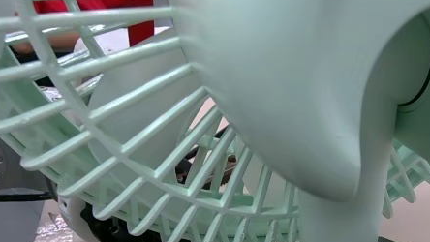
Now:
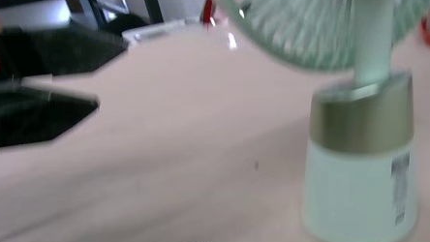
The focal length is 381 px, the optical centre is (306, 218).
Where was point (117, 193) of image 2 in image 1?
hidden
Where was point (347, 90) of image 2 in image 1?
moved
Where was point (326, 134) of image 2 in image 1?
moved
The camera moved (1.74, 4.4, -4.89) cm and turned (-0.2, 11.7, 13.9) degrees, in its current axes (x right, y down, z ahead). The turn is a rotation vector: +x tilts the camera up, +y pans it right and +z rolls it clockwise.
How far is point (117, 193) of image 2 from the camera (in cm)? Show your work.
In image 1: hidden, so can't triangulate
Estimated depth ≈ 32.0 cm
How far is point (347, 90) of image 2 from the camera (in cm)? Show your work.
In image 1: it moved, so can't triangulate
Estimated depth ≈ 20.7 cm
